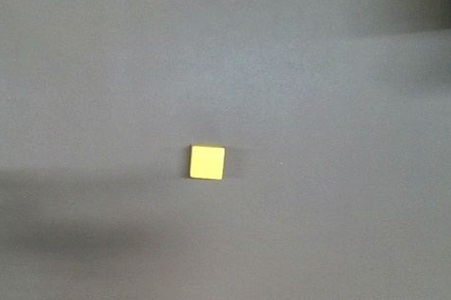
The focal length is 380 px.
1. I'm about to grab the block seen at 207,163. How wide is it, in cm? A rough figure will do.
6 centimetres
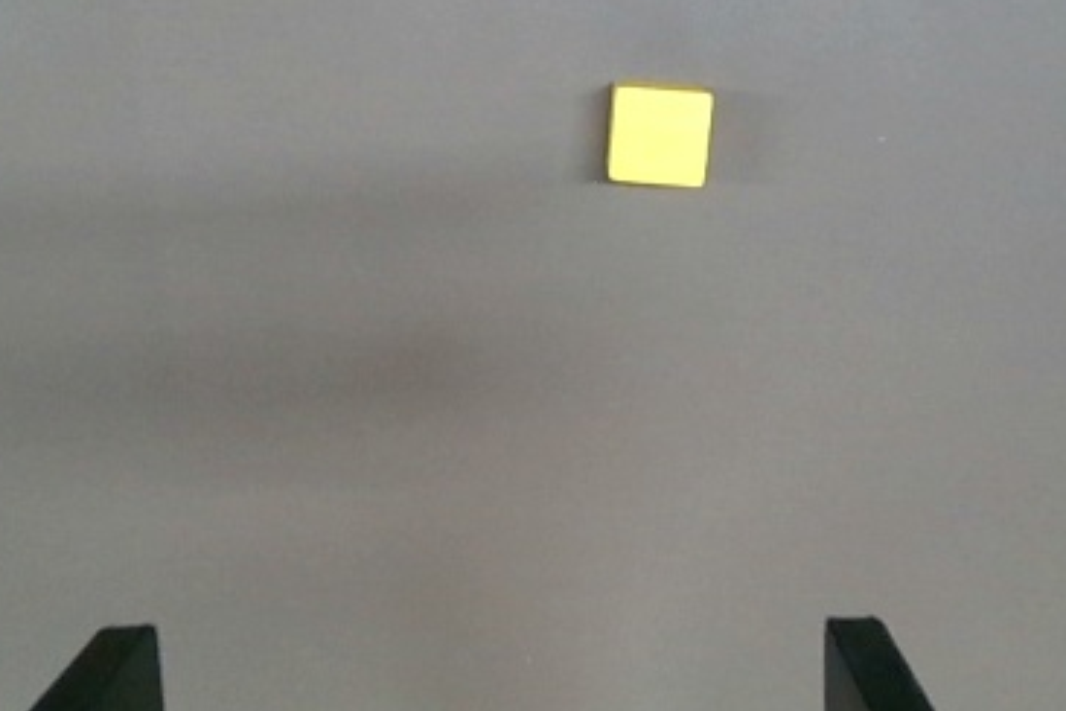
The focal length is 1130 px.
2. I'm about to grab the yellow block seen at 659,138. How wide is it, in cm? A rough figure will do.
6 centimetres
